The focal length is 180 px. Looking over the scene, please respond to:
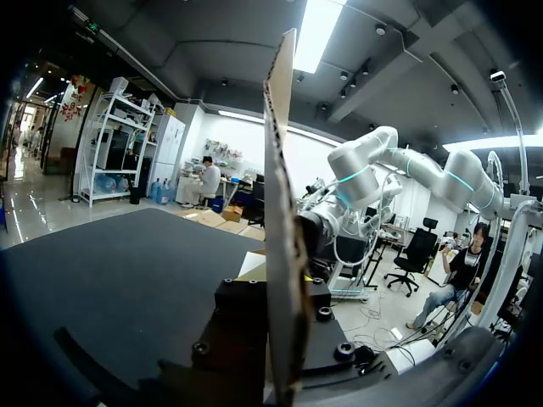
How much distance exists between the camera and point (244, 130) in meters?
4.896

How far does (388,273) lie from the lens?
8.044 feet

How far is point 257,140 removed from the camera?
16.147 feet

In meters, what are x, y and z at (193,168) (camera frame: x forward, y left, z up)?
(4.270, 2.046, 0.789)

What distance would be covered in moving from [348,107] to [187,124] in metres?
3.997

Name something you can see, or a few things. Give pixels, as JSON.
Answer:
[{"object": "box", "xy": [281, 213]}]

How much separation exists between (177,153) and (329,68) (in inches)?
159.77

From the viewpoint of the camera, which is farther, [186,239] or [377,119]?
[377,119]

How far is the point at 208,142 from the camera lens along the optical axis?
15.776ft

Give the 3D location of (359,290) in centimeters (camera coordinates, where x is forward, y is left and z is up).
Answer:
(153.5, -89.7, -95.5)

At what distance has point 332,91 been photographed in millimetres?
3330

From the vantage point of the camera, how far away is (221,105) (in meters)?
4.260

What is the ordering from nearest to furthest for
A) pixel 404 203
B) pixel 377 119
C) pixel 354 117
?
pixel 377 119 → pixel 354 117 → pixel 404 203

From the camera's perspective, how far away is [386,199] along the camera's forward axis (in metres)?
1.423

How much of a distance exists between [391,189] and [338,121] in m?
3.861

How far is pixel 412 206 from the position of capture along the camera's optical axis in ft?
16.457

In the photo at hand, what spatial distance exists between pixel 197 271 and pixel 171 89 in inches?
199.82

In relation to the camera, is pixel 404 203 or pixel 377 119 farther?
pixel 404 203
